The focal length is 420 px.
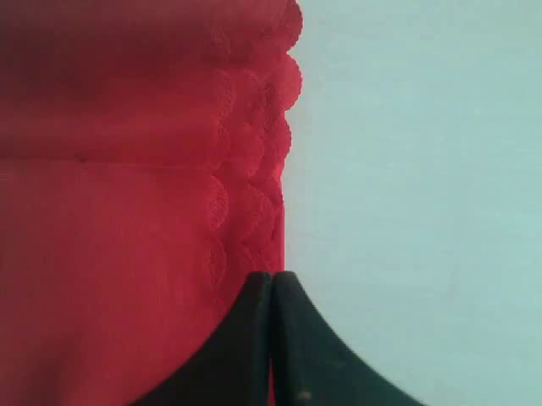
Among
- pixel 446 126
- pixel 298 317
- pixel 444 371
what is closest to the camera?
pixel 298 317

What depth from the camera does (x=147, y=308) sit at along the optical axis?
0.246 meters

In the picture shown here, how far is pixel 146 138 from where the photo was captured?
26.0 cm

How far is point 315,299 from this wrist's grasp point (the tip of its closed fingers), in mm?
137

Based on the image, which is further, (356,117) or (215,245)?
(356,117)

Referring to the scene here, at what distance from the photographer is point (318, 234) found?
0.258 m

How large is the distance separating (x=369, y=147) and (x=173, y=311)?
15.7 centimetres

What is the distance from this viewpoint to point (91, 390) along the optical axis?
0.775ft

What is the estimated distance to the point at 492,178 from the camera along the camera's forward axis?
0.260 metres

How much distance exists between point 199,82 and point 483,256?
7.89 inches

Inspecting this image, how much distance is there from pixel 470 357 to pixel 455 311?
1.02 inches

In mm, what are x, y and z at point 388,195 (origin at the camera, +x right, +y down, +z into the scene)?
(74, 6, 261)

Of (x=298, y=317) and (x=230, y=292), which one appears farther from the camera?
(x=230, y=292)

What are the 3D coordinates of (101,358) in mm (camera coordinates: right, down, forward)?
(-96, 99, 241)

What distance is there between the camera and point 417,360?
0.242 m

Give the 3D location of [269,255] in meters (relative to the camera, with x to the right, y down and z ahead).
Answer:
(0.000, 0.041, 0.249)

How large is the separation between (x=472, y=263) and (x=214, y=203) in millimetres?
159

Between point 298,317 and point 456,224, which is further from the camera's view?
point 456,224

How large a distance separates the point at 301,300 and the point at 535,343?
212 mm

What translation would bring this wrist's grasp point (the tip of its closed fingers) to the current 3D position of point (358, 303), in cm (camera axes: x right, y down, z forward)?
(5.2, 3.6, 12.9)

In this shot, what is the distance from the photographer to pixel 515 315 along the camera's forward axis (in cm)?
24.3

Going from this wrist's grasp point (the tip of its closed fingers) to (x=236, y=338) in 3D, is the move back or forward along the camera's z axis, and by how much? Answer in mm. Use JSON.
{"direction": "back", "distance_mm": 39}

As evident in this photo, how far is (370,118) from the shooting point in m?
0.271

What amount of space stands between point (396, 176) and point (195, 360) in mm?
214

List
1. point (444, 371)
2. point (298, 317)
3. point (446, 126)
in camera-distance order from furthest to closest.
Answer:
point (446, 126), point (444, 371), point (298, 317)

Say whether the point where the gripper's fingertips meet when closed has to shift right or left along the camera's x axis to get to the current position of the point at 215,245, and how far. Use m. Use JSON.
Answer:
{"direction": "left", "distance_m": 0.034}

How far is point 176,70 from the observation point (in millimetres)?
256
